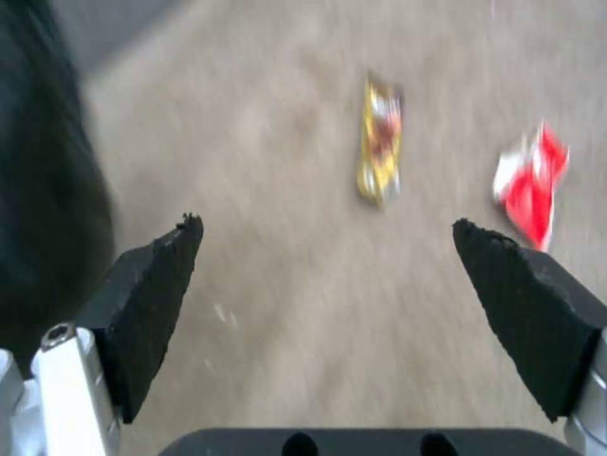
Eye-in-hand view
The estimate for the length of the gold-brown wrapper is 20.4 cm.
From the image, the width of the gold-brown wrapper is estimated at 6.8 cm.
